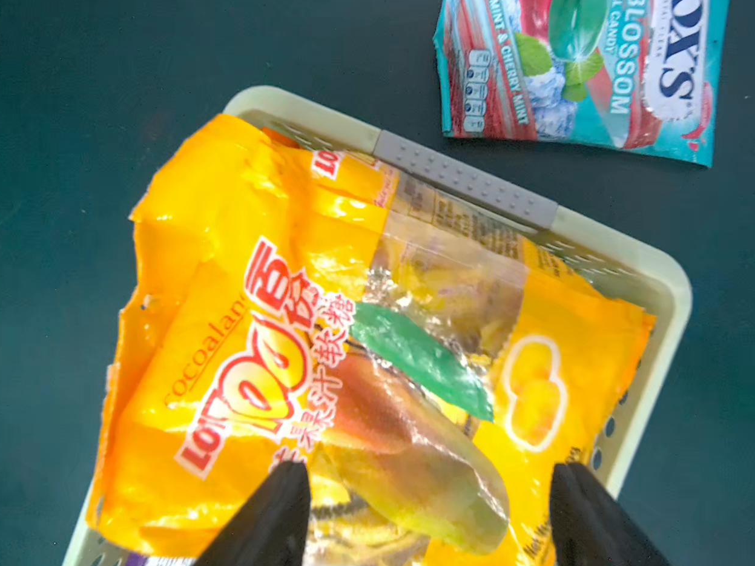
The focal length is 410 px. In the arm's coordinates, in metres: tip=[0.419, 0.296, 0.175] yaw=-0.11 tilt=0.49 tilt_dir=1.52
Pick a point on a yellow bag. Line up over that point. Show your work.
Yellow bag: pixel (231, 304)
Where the gripper would land: (426, 422)
Offset right in the picture ≈ -0.063 m
Offset up in the picture ≈ 0.037 m
Picture right, in the arm's axes = (cos(yaw), sin(yaw)) = (cos(-0.11), sin(-0.11)) = (0.994, -0.110)
Picture up, in the arm's axes = (-sin(yaw), cos(yaw)) = (0.110, 0.994)
Move = offset right · picture right + offset up · picture up = -0.063 · (0.994, -0.110) + 0.037 · (0.110, 0.994) = (-0.059, 0.044) m
Goal = tip + move = (0.419, 0.296) + (-0.059, 0.044) = (0.360, 0.340) m
Distance to move = √((-0.059)² + 0.044²) = 0.074 m
Already lined up (within 0.02 m)? 0.074 ≥ 0.02, so no
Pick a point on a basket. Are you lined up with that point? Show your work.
Basket: pixel (670, 289)
Where the gripper would land: (426, 422)
Offset right in the picture ≈ 0.101 m
Offset up in the picture ≈ 0.041 m
Picture right, in the arm's axes = (cos(yaw), sin(yaw)) = (cos(-0.11), sin(-0.11)) = (0.994, -0.110)
Picture up, in the arm's axes = (-sin(yaw), cos(yaw)) = (0.110, 0.994)
Move = offset right · picture right + offset up · picture up = 0.101 · (0.994, -0.110) + 0.041 · (0.110, 0.994) = (0.105, 0.030) m
Goal = tip + move = (0.419, 0.296) + (0.105, 0.030) = (0.524, 0.326) m
Distance to move = √(0.105² + 0.030²) = 0.109 m
Lined up (within 0.02 m)? 0.109 ≥ 0.02, so no
